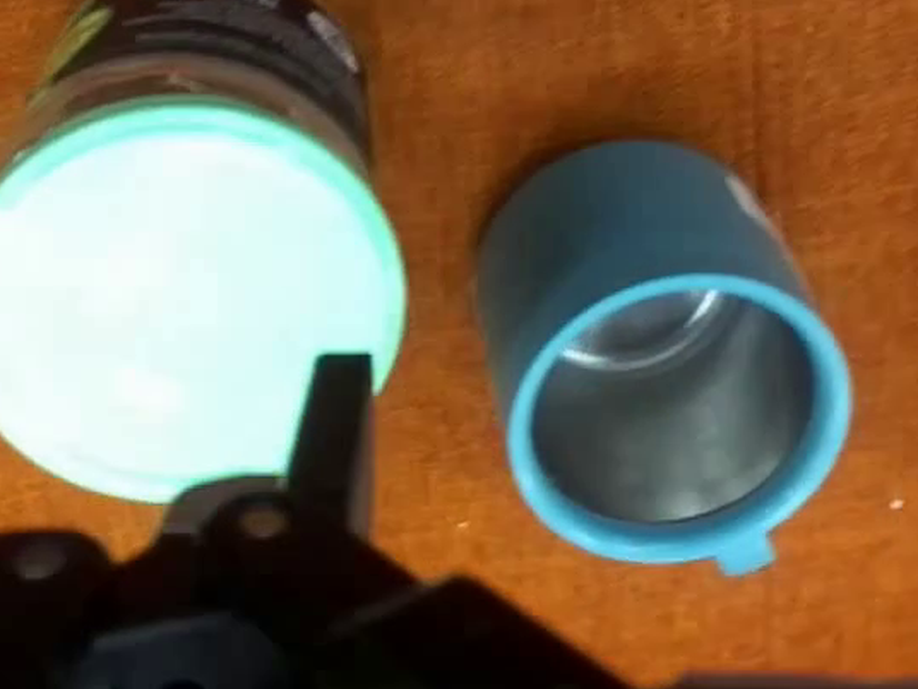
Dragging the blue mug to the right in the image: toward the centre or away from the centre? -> away from the centre
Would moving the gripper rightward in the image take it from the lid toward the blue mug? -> yes
